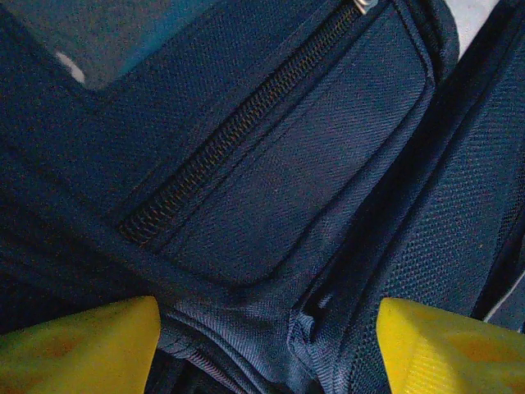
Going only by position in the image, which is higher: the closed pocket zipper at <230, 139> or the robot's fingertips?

The closed pocket zipper at <230, 139>.

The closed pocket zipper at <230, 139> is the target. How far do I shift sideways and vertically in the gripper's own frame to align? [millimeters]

12 millimeters to the left / 44 millimeters up.

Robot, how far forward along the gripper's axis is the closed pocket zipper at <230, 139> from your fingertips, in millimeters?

27 millimeters.

